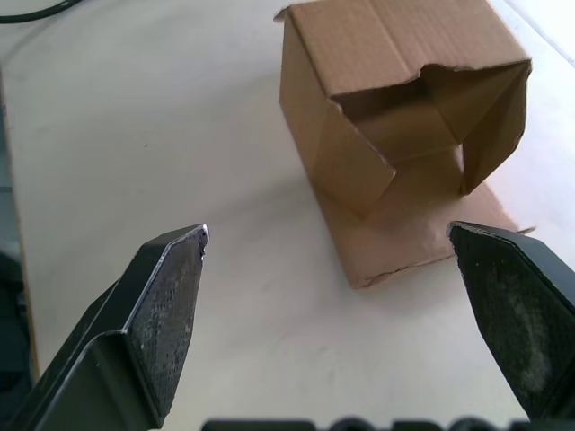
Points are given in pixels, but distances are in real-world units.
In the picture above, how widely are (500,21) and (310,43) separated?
8.9cm

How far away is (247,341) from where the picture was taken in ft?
0.505

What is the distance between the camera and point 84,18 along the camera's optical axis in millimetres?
232

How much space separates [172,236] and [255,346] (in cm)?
9.0

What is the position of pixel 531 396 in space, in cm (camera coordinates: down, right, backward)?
(3.5, 4.7, -6.7)

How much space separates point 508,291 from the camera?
0.073 m

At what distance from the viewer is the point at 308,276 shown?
170 millimetres

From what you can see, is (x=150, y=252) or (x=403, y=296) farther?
(x=403, y=296)

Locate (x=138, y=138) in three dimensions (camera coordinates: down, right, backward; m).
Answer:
(-0.043, -0.085, -0.198)

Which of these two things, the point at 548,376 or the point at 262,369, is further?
the point at 262,369

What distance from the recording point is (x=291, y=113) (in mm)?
197

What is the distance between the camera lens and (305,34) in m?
0.154

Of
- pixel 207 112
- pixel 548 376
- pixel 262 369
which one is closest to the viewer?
pixel 548 376

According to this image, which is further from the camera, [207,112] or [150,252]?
[207,112]

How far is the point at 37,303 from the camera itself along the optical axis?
0.156 meters

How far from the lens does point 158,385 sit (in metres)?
0.065

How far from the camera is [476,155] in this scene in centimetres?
18.4

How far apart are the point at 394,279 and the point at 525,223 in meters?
0.082

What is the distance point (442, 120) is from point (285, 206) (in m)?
0.103

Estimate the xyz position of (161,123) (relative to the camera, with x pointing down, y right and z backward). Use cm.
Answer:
(-5.3, -7.4, -20.4)

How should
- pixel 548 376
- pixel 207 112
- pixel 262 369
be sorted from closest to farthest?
pixel 548 376
pixel 262 369
pixel 207 112

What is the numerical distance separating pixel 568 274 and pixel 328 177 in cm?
12.3

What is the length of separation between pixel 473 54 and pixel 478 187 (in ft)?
0.249
